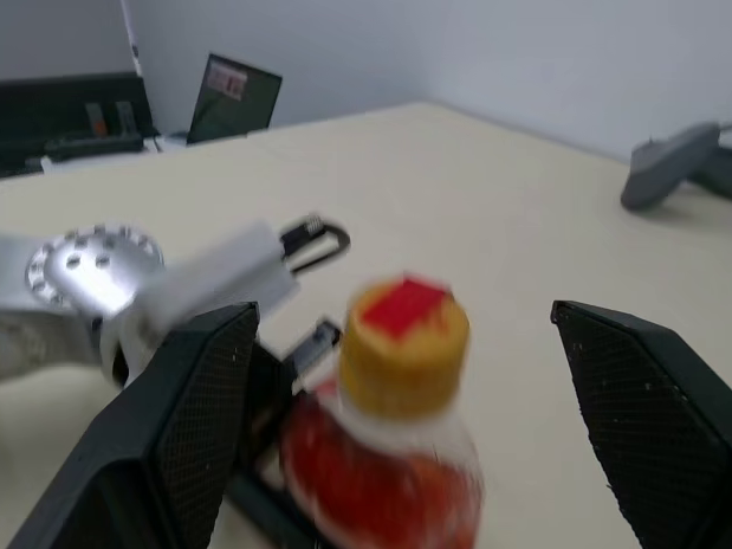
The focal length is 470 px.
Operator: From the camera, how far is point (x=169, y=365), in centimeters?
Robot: About 7.0 centimeters.
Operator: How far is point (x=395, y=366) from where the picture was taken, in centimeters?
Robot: About 10.1 centimeters from the camera.
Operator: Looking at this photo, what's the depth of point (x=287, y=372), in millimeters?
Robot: I'd say 182 millimeters.
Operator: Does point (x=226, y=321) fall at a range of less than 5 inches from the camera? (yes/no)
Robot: Yes.
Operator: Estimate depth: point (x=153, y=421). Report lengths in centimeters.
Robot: 6.0 centimeters from the camera.
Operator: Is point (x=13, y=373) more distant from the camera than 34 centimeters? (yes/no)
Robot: No.
